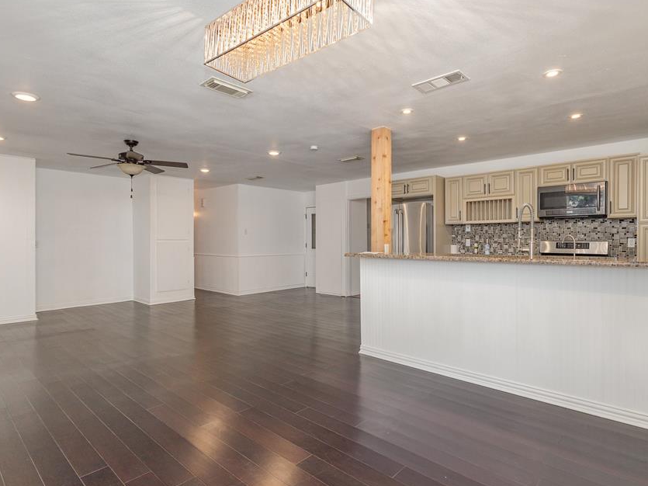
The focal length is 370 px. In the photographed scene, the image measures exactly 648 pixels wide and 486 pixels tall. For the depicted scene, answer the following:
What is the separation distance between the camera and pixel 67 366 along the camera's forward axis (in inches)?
154

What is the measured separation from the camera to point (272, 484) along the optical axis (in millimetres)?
1947

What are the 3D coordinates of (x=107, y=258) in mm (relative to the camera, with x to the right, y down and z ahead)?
(-4548, 336, 7954)

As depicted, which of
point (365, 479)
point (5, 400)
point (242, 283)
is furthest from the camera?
point (242, 283)

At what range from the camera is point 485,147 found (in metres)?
5.29

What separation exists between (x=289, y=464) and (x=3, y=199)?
6532 mm

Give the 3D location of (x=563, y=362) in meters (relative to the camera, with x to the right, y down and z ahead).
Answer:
(1.90, 0.95, 2.82)

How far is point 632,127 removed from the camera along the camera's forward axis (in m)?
4.30

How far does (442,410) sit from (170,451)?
74.9 inches

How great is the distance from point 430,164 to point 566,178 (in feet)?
7.27

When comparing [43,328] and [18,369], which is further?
[43,328]

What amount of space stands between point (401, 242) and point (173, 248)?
4845 mm

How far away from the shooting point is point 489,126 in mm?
4320

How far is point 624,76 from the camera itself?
2.94 m

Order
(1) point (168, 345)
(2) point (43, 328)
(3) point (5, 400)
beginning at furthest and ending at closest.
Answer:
1. (2) point (43, 328)
2. (1) point (168, 345)
3. (3) point (5, 400)

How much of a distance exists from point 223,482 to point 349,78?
2.98m

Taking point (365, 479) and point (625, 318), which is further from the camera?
point (625, 318)

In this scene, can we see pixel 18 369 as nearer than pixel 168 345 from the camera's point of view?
Yes

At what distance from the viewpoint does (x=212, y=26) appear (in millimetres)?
2095

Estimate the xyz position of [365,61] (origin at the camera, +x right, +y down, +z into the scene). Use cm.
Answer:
(33, -139, 279)

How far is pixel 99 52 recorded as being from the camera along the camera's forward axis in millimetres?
2714

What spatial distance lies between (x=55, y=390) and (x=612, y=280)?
462cm

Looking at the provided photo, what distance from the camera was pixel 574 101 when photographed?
11.4ft
